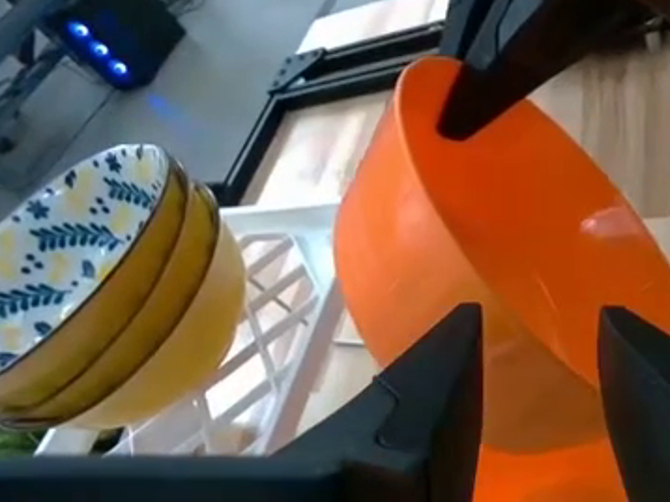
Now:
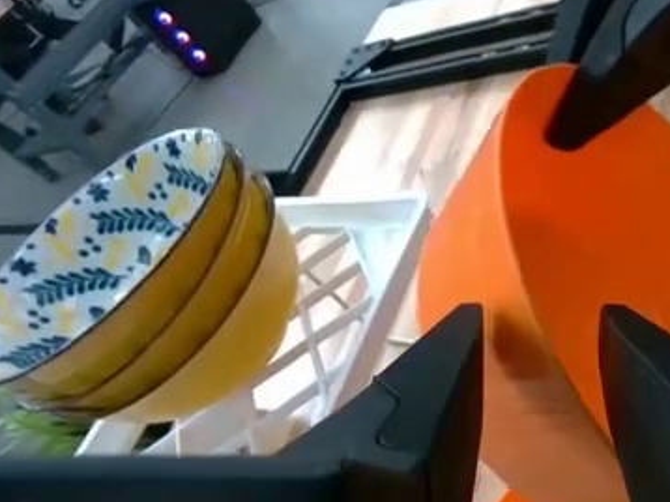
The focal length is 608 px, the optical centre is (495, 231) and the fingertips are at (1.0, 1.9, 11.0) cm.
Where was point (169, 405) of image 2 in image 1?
[121, 412]
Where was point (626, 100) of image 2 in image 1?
[505, 96]
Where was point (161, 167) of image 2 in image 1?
[102, 182]
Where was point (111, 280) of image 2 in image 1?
[55, 295]
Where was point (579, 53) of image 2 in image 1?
[462, 56]
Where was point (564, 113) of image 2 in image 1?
[451, 107]
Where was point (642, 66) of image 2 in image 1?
[517, 67]
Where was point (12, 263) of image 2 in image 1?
out of view
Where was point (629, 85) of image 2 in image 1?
[506, 83]
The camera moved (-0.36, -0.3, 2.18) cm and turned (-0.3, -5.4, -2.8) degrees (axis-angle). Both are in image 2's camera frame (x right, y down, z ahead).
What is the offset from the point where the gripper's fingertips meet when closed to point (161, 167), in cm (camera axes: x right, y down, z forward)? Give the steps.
Match in image 1: (102, 182)
Lens distortion: small, but the parallax is too slight for a reliable depth
Estimated depth ≈ 26.9 cm
Right of the camera = (x - centre x) · depth / focal length = (161 - 495) · 26.9 / 608 = -14.8 cm
Down from the camera = (y - centre y) · depth / focal length = (167 - 231) · 26.9 / 608 = -2.8 cm
Offset = (right, down, depth) - fingertips = (-14.8, -2.8, 26.9) - (1.0, 1.9, 11.0) = (-15.8, -4.7, 15.9) cm
Between the fingers? no
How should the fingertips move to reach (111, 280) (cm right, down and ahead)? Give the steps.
Match in image 1: (55, 295)
Lens distortion: small, but the parallax is too slight for a reliable depth
Estimated depth ≈ 26.9 cm
Right of the camera ≈ -17.2 cm
Down from the camera ≈ 2.2 cm
Offset = (right, down, depth) - fingertips = (-17.2, 2.2, 26.9) - (1.0, 1.9, 11.0) = (-18.2, 0.3, 15.9) cm
Between the fingers? no
